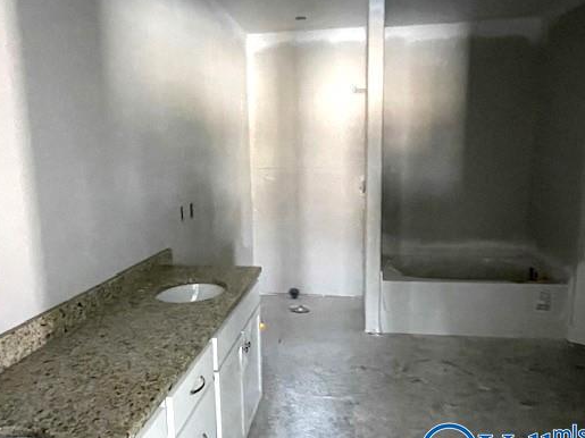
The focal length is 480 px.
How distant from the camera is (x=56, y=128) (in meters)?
1.73

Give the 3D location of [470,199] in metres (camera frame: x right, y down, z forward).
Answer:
(1.67, -0.18, 4.59)

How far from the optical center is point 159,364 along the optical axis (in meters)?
1.45

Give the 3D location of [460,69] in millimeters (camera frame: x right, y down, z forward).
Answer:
(1510, -1343, 4428)

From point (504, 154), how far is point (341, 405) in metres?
2.89

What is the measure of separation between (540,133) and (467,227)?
1.03 metres

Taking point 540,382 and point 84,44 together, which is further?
point 540,382

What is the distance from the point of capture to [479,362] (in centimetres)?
335

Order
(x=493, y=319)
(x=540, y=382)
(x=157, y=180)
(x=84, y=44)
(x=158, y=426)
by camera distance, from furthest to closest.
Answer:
(x=493, y=319)
(x=540, y=382)
(x=157, y=180)
(x=84, y=44)
(x=158, y=426)

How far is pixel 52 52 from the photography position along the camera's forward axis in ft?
5.60

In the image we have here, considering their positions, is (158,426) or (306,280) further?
(306,280)

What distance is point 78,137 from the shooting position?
188 cm

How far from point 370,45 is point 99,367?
2.96 metres

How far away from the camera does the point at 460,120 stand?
4.50 metres

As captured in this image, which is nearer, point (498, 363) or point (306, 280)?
point (498, 363)

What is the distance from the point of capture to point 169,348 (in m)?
1.57

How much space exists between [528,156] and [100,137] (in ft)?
12.5

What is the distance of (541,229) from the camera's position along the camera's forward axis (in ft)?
14.1

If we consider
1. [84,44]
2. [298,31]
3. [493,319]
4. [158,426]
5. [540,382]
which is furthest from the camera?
[298,31]

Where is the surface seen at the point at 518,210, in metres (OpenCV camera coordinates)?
(2.08, -0.08, 4.53)

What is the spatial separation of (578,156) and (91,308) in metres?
3.50

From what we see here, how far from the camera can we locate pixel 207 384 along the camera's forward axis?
1726mm

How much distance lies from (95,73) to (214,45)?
1702 mm
